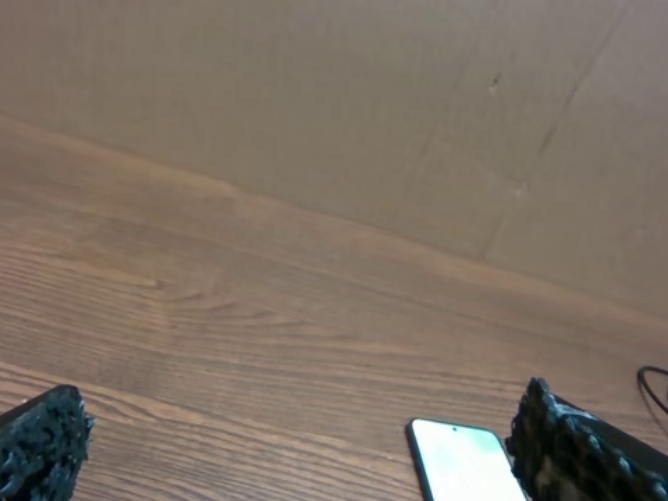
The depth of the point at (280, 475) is 27 centimetres.
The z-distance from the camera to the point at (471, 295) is 55 centimetres.
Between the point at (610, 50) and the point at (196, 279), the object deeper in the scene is the point at (610, 50).
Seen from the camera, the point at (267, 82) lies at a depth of 53 centimetres.
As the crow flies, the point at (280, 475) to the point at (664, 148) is 62 centimetres.
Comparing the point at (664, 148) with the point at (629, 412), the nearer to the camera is the point at (629, 412).
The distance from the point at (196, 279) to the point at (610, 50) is 53 centimetres.
